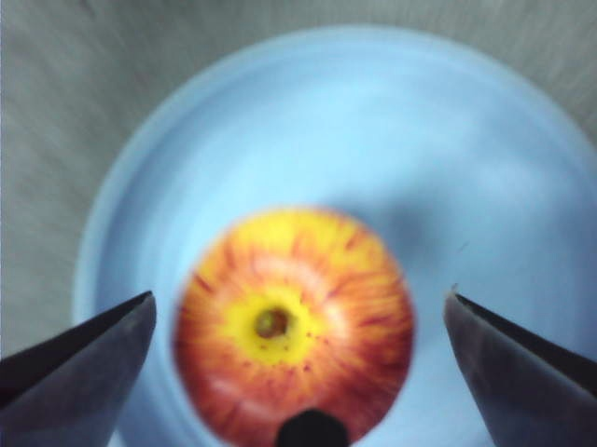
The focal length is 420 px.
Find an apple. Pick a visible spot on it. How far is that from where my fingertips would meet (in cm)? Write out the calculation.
Where the fingertips would meet: pixel (305, 303), depth: about 13.4 cm
Apple: pixel (292, 334), depth: about 11.0 cm
Forward = object depth - fingertip depth = 11.0 - 13.4 = -2.4 cm
Right of the fingertips: about -0.3 cm
Down from the fingertips: about 0.4 cm
Straight-line distance = sqrt(forward^2 + right^2 + down^2) = sqrt((-2.4)^2 + (-0.3)^2 + 0.4^2) = 2.5 cm
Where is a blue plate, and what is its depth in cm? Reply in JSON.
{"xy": [409, 131], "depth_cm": 18.0}
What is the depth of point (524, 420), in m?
0.096
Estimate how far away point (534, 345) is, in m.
0.097
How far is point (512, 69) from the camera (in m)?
0.183
